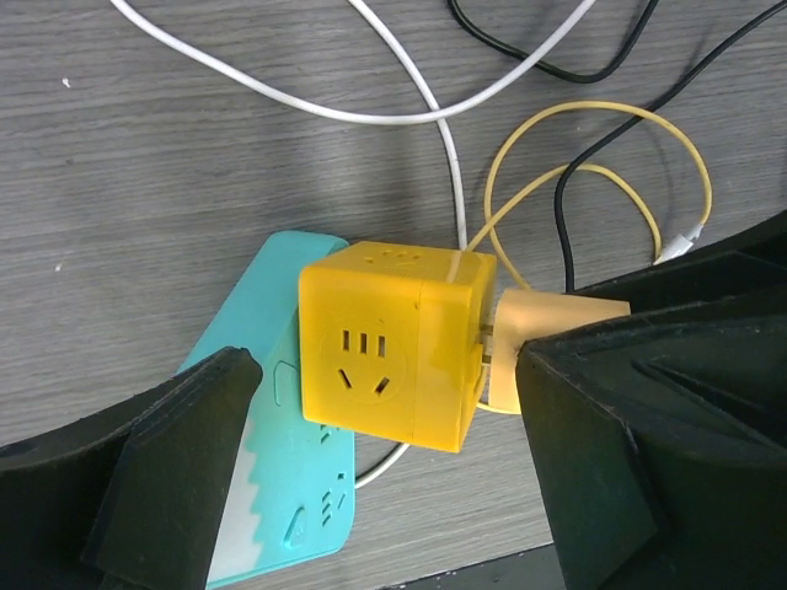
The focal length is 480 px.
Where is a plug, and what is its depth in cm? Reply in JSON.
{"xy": [395, 316], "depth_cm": 14.9}
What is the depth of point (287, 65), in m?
0.195
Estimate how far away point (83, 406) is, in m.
0.217
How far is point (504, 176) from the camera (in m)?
0.229
